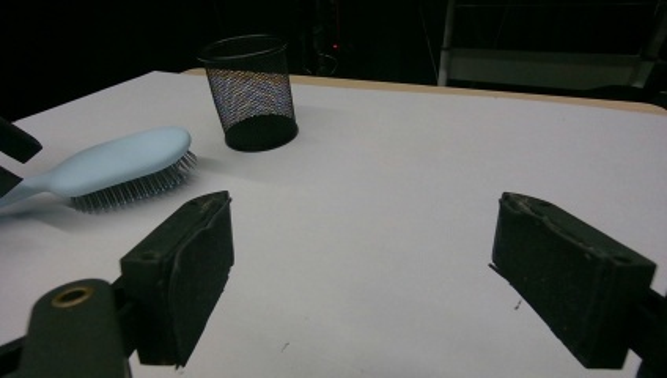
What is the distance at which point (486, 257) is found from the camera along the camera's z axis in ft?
0.726

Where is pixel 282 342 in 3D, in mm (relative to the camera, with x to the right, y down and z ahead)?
(-27, 83, 183)

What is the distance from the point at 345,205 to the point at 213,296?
198 millimetres

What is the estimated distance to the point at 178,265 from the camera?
65mm

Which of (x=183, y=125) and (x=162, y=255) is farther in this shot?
(x=183, y=125)

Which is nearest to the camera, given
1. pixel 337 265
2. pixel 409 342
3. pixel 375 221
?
pixel 409 342

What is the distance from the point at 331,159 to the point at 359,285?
6.06 inches

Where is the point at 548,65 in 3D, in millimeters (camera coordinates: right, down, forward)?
(921, -526, 1450)

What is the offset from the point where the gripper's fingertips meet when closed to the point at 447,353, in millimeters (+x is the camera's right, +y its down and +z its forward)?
(49, 77, 60)

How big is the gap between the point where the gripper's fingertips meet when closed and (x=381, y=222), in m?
0.148

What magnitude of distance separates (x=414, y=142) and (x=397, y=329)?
215 millimetres

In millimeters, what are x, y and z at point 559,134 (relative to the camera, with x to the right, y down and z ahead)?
(232, -55, 348)

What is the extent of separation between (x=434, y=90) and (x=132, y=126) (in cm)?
42.9

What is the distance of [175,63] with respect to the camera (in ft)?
4.466

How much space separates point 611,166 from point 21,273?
1.543 ft

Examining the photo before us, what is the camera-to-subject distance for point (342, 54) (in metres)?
1.933

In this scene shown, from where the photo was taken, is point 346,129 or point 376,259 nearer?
point 376,259

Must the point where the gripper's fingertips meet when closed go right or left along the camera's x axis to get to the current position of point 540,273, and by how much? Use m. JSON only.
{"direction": "right", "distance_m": 0.040}

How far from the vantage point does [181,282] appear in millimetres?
67

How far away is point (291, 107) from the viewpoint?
36.8 cm

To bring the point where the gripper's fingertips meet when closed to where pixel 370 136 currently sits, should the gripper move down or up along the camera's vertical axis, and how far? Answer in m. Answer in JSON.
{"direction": "up", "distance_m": 0.063}

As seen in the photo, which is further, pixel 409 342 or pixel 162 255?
pixel 409 342

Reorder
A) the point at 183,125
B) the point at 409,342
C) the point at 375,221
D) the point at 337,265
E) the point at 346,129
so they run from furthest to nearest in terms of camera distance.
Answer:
1. the point at 183,125
2. the point at 346,129
3. the point at 375,221
4. the point at 337,265
5. the point at 409,342

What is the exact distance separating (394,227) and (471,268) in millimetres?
60

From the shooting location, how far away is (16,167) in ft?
1.196

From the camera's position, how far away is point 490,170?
302 mm

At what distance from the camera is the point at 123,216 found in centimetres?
28.3
